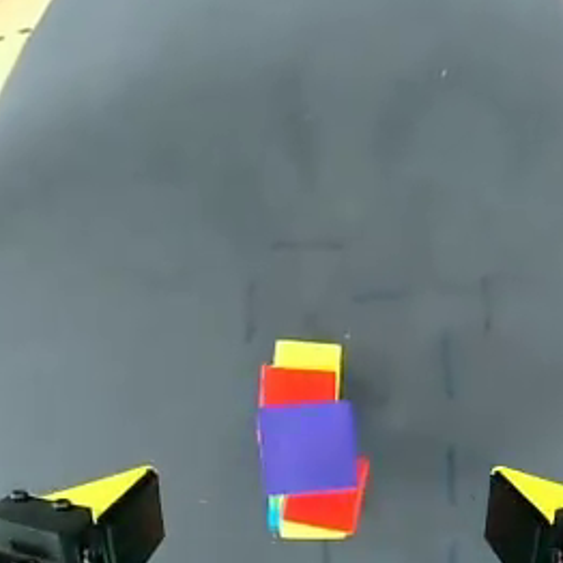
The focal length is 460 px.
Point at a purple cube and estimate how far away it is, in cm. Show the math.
Position in the image: (306, 439)
Opposite edges: (260, 452), (356, 443)
Span in the image = sqrt((356 - 260)**2 + (452 - 443)**2) = 96 px
True span ~ 3.5 cm
Depth = focal length * true span / span in the image = 460 * 3.5 / 96 = 16.8 cm
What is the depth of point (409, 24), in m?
0.39
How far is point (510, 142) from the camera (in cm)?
34.8
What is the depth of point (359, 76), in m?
0.36
